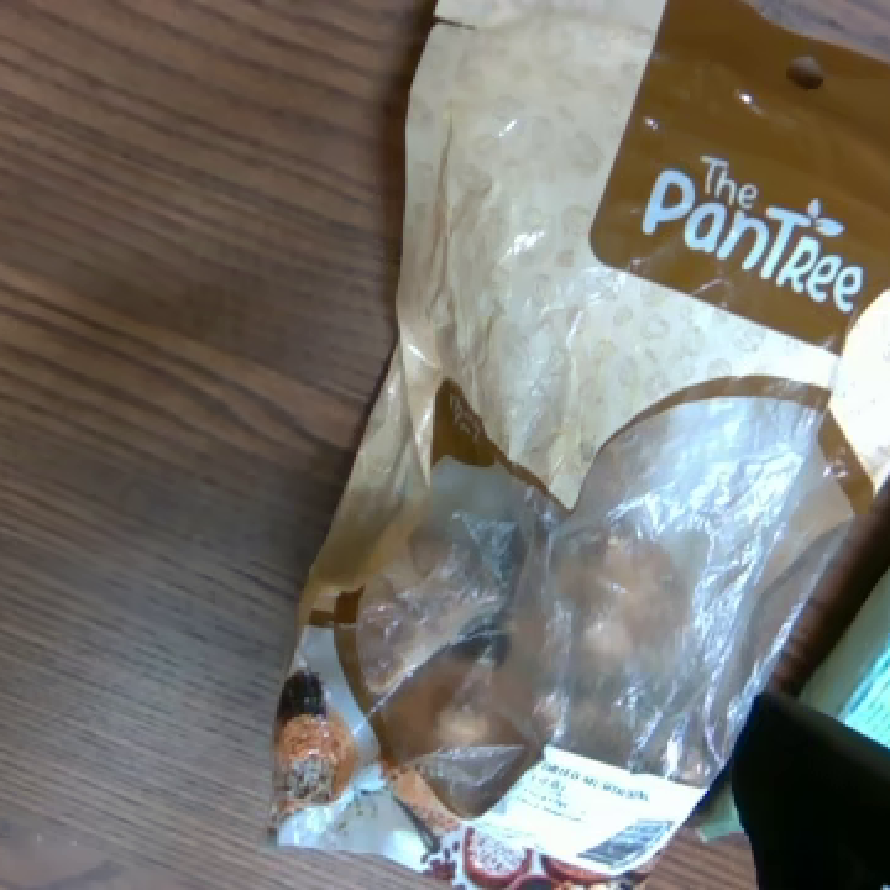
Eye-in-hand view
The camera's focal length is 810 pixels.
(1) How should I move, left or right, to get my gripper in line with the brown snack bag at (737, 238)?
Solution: Right
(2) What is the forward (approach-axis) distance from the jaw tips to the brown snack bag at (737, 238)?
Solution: Approx. 9.0 cm
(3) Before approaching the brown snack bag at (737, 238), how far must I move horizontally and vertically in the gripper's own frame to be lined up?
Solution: 8.0 cm to the right, 4.0 cm up
